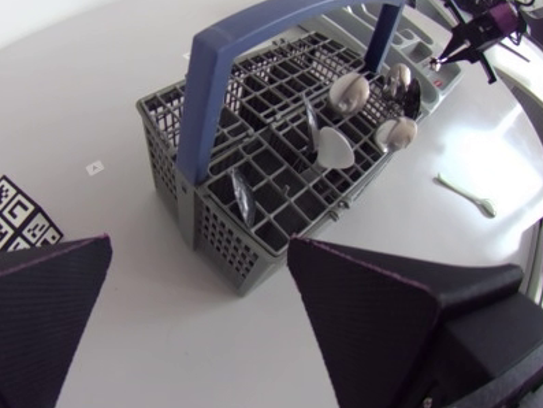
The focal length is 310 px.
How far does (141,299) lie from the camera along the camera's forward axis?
24.4 centimetres

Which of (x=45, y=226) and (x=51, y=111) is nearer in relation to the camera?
(x=45, y=226)

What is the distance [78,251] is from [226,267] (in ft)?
0.565

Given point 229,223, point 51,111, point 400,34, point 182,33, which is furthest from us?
point 400,34

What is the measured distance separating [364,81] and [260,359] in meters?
0.238

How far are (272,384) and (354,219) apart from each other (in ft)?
0.616

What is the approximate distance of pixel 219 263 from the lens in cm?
25.1

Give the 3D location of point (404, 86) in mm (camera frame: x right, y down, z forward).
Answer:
(118, -94, 236)

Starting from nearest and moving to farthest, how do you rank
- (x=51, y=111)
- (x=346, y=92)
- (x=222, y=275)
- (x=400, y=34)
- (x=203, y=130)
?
(x=203, y=130) → (x=346, y=92) → (x=222, y=275) → (x=51, y=111) → (x=400, y=34)

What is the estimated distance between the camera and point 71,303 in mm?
70

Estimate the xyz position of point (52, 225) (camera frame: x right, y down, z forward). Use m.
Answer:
(-0.190, 0.024, 0.224)

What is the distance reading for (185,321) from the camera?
9.66 inches

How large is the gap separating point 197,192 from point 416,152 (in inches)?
14.09

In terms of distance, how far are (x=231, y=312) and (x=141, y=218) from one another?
0.124 meters

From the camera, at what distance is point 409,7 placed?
0.782 metres

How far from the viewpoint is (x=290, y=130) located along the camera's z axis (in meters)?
0.211

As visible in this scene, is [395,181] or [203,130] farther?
[395,181]

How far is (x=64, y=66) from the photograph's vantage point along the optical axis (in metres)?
0.358

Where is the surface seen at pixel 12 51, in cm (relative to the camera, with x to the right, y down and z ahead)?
(-44.7, -26.6, 35.6)

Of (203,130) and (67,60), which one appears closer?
(203,130)

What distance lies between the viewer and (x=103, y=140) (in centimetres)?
31.1

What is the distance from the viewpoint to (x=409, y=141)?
0.222m

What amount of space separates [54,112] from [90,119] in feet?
0.197
